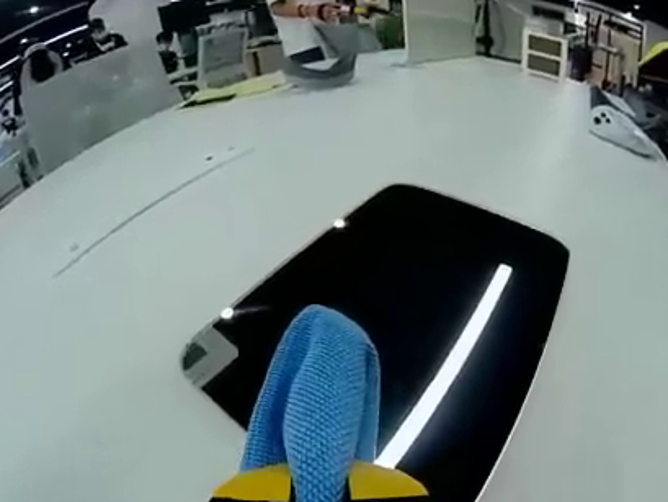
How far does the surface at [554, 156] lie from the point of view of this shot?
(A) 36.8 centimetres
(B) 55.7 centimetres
(A) 36.8 centimetres
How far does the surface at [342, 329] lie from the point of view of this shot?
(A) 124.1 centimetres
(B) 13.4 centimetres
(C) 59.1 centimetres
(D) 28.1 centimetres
(B) 13.4 centimetres
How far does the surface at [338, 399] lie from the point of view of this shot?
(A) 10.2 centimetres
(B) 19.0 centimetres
(A) 10.2 centimetres
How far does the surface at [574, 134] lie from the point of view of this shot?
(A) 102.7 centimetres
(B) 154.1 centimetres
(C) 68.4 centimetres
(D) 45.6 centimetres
(D) 45.6 centimetres
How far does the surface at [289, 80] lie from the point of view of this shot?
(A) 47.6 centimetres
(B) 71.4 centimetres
(B) 71.4 centimetres
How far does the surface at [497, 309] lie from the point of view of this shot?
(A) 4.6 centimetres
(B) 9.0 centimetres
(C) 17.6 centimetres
(C) 17.6 centimetres
